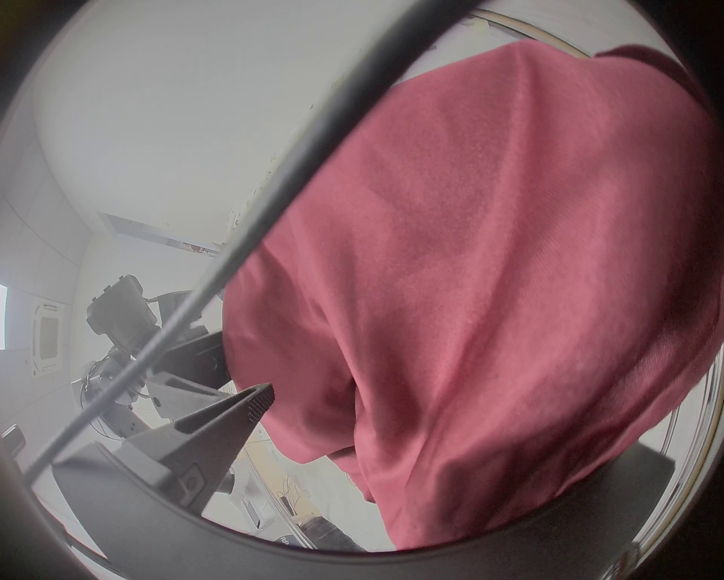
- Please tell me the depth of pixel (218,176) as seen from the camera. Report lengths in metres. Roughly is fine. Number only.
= 1.09
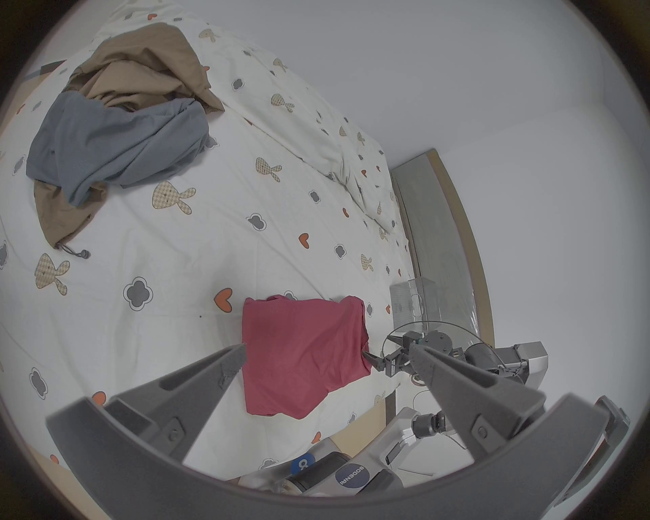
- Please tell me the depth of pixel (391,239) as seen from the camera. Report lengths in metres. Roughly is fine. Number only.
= 0.92
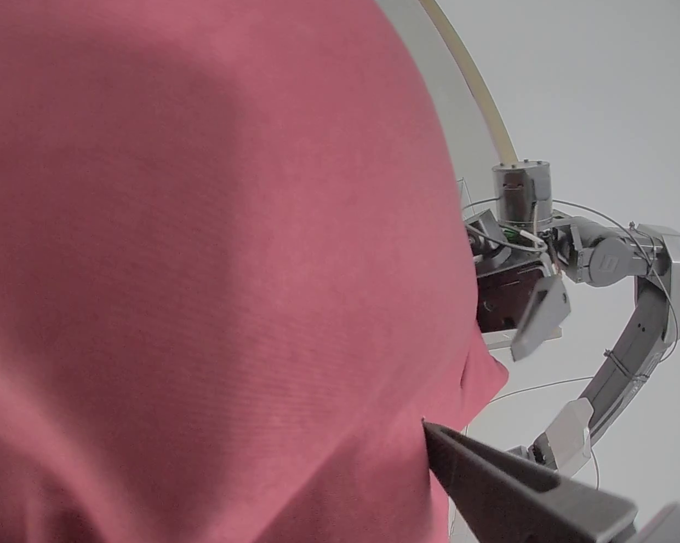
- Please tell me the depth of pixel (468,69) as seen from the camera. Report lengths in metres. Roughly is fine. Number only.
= 0.93
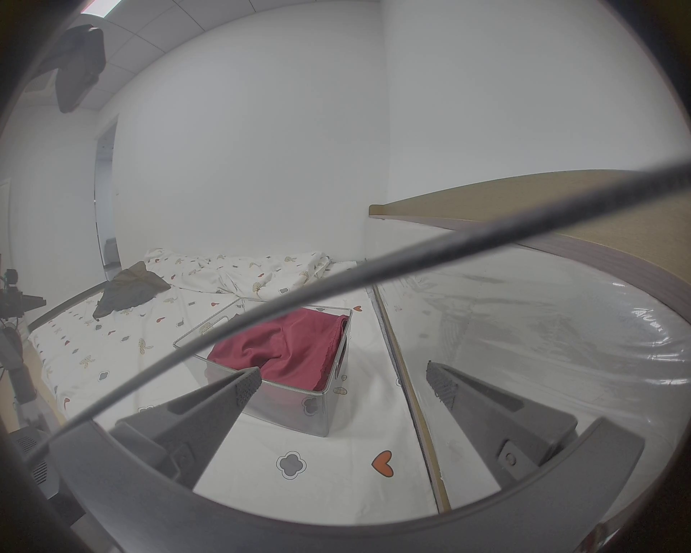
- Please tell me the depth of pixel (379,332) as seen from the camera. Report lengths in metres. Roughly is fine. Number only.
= 0.57
